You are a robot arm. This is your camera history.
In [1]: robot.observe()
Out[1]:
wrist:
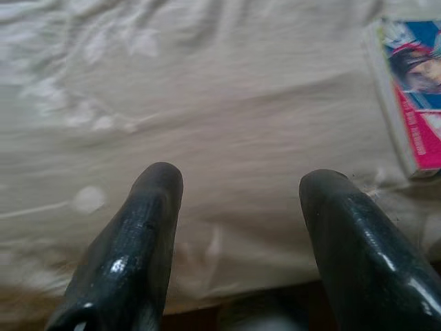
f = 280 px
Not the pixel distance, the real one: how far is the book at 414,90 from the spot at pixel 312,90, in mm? 84 mm.
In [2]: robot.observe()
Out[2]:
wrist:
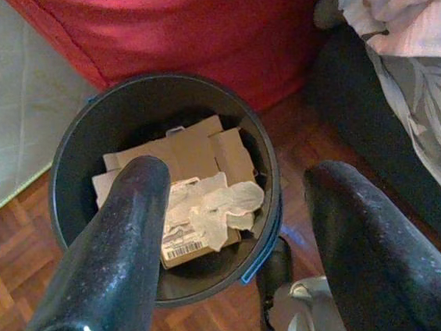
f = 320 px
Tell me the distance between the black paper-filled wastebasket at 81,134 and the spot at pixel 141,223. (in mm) 394 mm.
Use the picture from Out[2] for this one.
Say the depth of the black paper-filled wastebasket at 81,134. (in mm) 418 mm.
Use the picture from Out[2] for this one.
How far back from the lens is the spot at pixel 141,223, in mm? 68 mm.
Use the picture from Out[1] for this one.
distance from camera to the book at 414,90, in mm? 232 mm.
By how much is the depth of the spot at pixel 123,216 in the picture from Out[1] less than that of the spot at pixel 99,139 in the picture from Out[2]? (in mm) 390 mm.
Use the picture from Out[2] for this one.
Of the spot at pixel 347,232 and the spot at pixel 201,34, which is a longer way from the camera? The spot at pixel 201,34.
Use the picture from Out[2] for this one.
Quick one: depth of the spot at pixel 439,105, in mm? 359 mm.
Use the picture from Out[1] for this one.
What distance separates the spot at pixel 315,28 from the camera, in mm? 266 mm.
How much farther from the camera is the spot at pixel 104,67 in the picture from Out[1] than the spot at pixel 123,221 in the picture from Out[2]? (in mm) 182 mm.
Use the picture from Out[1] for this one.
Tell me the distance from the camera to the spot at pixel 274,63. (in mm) 252 mm.
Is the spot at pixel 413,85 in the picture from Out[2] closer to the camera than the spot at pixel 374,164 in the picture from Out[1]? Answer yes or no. No.
